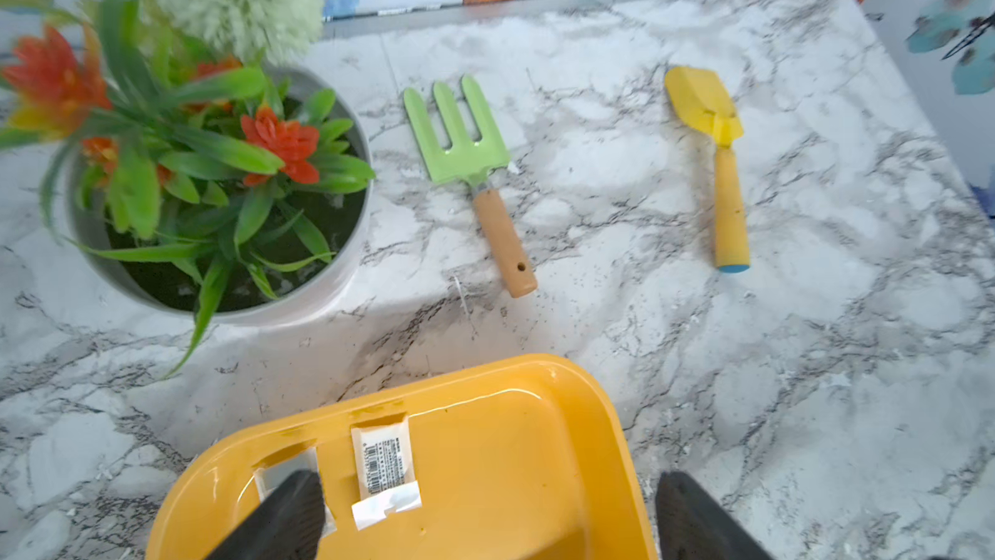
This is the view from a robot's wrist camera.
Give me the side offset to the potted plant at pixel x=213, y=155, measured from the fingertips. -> Close to 87mm to the left.
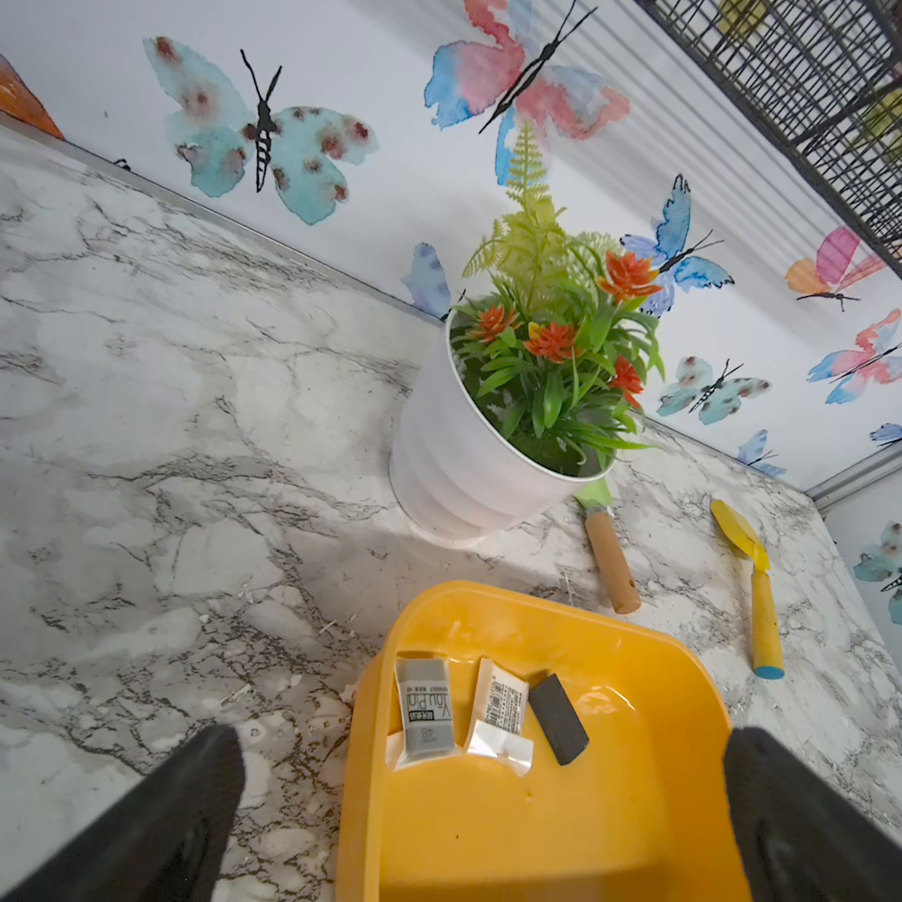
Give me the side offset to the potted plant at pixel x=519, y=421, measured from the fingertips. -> Close to 22mm to the right.
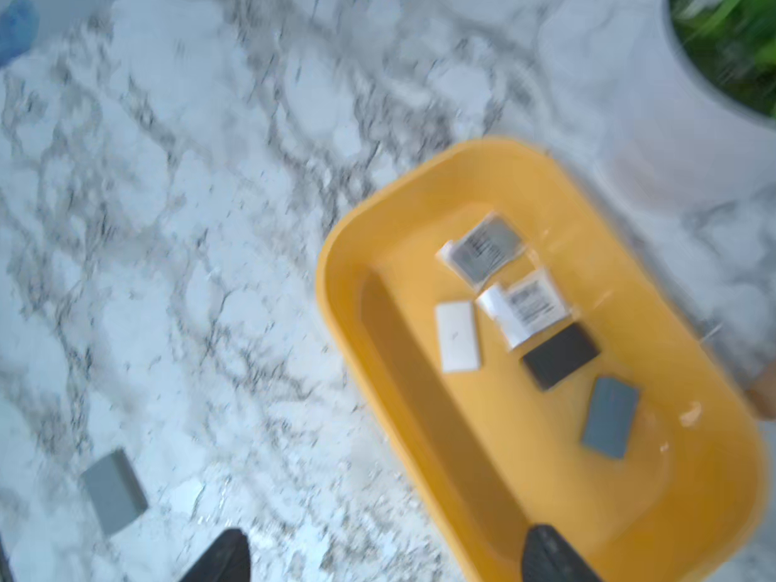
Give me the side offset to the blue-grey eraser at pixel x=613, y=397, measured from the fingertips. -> Close to 151mm to the right.
